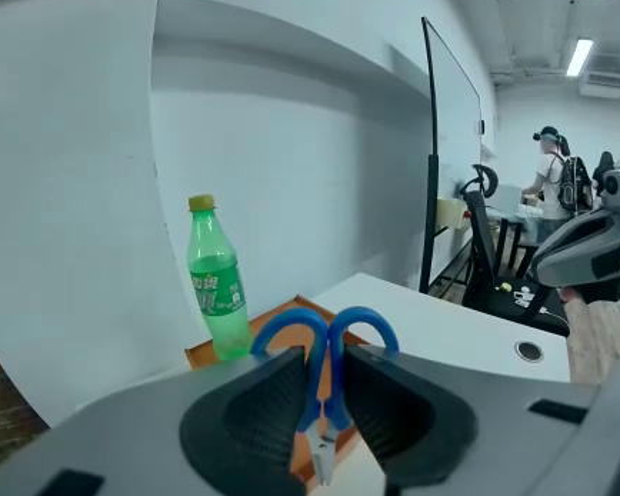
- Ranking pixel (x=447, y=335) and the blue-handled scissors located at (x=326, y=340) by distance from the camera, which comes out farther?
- Pixel (x=447, y=335), it's more distant.
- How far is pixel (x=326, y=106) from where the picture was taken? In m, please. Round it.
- 0.69 m or so.
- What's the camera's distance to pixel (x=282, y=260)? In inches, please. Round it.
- Approximately 28 in.
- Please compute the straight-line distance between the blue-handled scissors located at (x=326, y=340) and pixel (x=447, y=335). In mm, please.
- Roughly 425 mm in a straight line.
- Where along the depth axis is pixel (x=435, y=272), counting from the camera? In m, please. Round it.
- Its depth is about 1.87 m.
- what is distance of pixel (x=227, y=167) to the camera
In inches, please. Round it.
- Pixel (x=227, y=167) sits about 21 in away.
